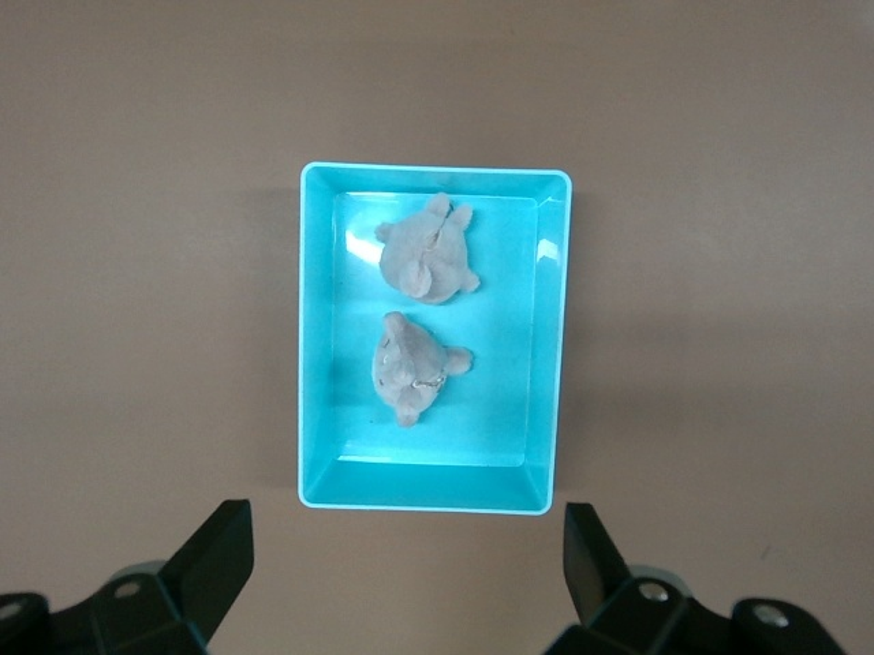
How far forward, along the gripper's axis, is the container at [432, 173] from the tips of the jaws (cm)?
The container at [432, 173] is 33.1 cm ahead.
